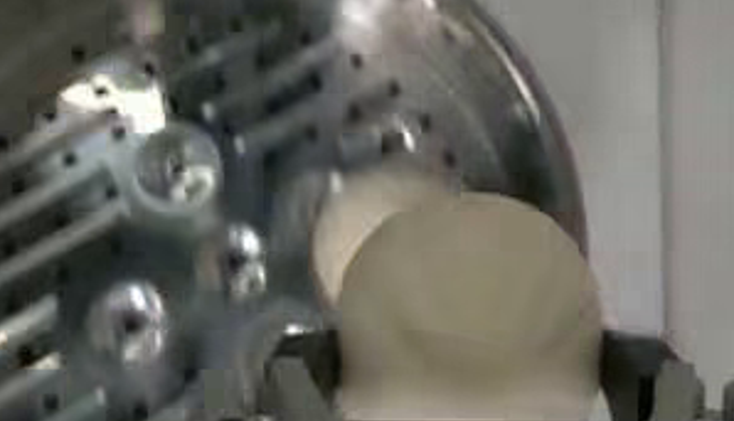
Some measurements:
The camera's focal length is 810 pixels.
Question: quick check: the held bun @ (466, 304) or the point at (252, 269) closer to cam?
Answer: The held bun @ (466, 304)

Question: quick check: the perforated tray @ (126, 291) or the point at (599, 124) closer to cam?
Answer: The perforated tray @ (126, 291)

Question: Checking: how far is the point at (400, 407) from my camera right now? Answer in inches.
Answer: About 9 inches

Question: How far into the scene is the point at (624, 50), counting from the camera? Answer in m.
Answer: About 0.61 metres

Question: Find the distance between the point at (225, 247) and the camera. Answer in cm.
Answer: About 39 centimetres

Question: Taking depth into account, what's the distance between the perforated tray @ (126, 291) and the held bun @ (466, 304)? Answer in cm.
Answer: About 21 centimetres

